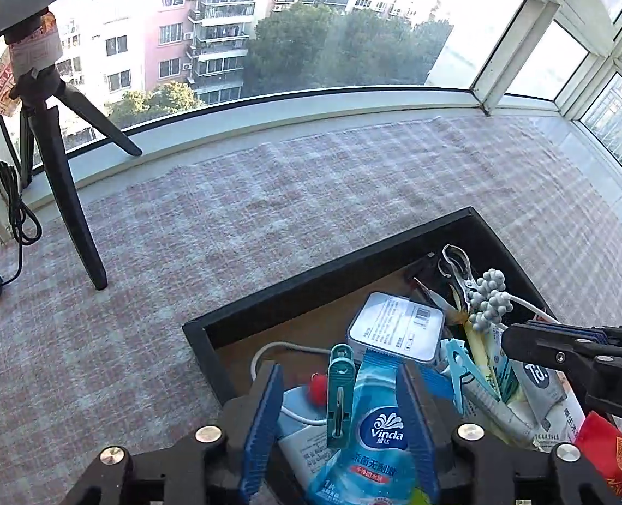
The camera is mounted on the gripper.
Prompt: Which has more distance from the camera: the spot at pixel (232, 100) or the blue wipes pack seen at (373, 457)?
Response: spot at pixel (232, 100)

